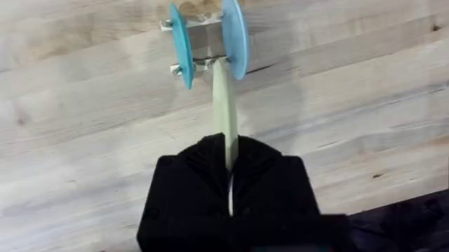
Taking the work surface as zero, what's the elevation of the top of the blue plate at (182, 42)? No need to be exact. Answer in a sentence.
Measured up from the work surface, the highest point of the blue plate at (182, 42) is at 0.12 meters.

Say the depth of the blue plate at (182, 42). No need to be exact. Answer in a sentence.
From the viewpoint of this photo, the blue plate at (182, 42) is 0.30 meters away.

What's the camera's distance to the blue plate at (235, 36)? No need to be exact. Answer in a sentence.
The distance from the camera to the blue plate at (235, 36) is 0.35 meters.

